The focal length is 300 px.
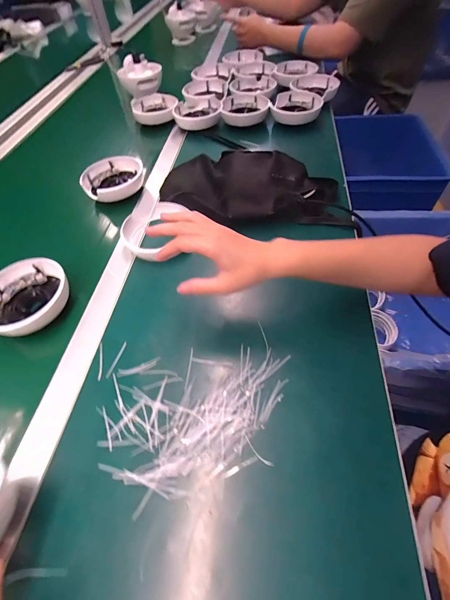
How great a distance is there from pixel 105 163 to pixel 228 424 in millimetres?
550

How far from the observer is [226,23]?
110.0cm

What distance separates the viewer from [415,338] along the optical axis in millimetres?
836

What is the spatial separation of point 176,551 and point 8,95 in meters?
2.011

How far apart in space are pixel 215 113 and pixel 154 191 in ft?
0.876

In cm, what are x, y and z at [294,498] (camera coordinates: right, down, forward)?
(6.4, 18.2, 27.2)

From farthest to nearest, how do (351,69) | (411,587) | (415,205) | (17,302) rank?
1. (351,69)
2. (415,205)
3. (17,302)
4. (411,587)

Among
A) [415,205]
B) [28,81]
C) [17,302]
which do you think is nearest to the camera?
[17,302]

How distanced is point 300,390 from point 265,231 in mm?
267

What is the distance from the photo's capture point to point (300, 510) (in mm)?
267

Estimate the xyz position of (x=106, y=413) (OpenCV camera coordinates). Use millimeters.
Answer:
(-130, 126, 327)

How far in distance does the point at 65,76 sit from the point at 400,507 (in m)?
1.431

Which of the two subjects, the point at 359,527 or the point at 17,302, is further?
the point at 17,302

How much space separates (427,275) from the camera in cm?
32.3

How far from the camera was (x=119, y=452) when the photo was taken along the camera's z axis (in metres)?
0.311

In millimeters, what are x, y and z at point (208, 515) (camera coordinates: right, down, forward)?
(-15, 194, 267)

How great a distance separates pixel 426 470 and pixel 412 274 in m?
0.223

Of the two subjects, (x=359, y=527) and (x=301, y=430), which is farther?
(x=301, y=430)

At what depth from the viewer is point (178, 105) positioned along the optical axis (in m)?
0.728

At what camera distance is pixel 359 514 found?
258 millimetres

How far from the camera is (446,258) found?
294 mm

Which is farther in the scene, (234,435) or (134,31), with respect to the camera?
(134,31)

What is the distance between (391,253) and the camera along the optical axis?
1.055 ft
